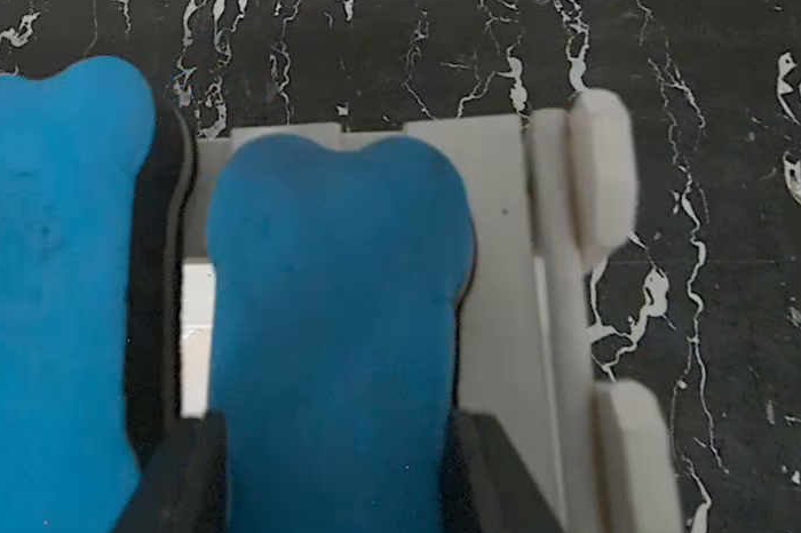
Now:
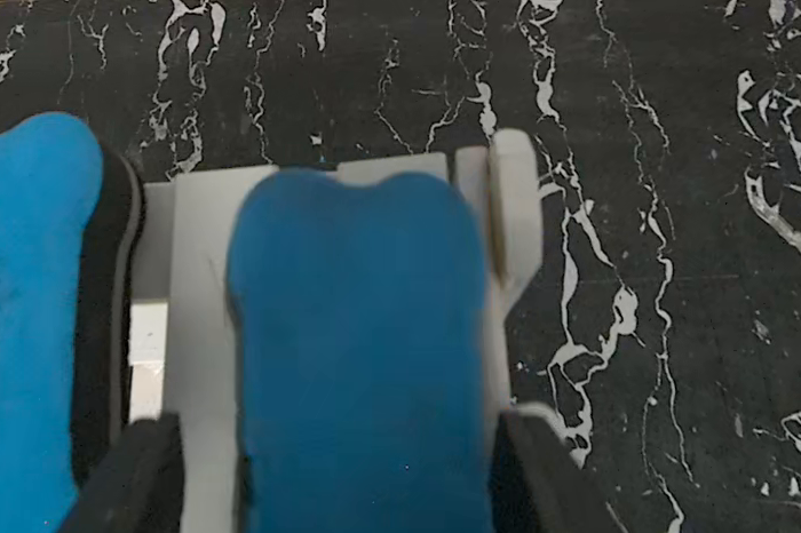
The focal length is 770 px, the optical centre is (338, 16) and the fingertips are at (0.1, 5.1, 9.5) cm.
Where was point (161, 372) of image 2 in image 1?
[209, 340]
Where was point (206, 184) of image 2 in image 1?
[217, 146]
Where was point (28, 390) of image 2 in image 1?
[77, 347]
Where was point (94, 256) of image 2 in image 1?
[147, 207]
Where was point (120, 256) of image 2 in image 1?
[173, 208]
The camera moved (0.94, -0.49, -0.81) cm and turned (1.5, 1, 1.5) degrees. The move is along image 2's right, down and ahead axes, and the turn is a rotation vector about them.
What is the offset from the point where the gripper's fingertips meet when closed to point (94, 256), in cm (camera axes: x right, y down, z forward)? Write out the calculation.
In image 1: (147, 207)
Lens distortion: small
Without the rotation = (147, 207) rotated by (-1.5, -1, -1.5) degrees = (137, 235)
Shift in x = 137 - 94 = 43 px
Pixels from centre = 137 - 338 = -201 px
Depth = (focal length × move right - pixels from centre × move ahead) / shift = (770 × 0.94 - (-201) × (-0.81)) / 43 = (723.8 - 162.81) / 43 = 560.99 / 43 = 13.0 cm
Right of the camera ≈ -4.1 cm
Down from the camera ≈ 3.8 cm
From the fingertips = (right, down, depth) - fingertips = (-4.1, 3.8, 13.0) - (0.1, 5.1, 9.5) = (-4.2, -1.3, 3.5) cm
Between the fingers? no
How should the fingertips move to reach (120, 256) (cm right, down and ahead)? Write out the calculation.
In image 1: (173, 208)
Lens distortion: small
Without the rotation = (173, 208) rotated by (-1.5, -1, -1.5) degrees = (163, 235)
Shift in x = 163 - 120 = 43 px
Pixels from centre = 163 - 338 = -175 px
Depth = (focal length × move right - pixels from centre × move ahead) / shift = (770 × 0.94 - (-175) × (-0.81)) / 43 = (723.8 - 141.75) / 43 = 582.05 / 43 = 13.5 cm
Right of the camera ≈ -3.8 cm
Down from the camera ≈ 3.9 cm
From the fingertips = (right, down, depth) - fingertips = (-3.8, 3.9, 13.5) - (0.1, 5.1, 9.5) = (-3.9, -1.2, 4.0) cm
Between the fingers? no
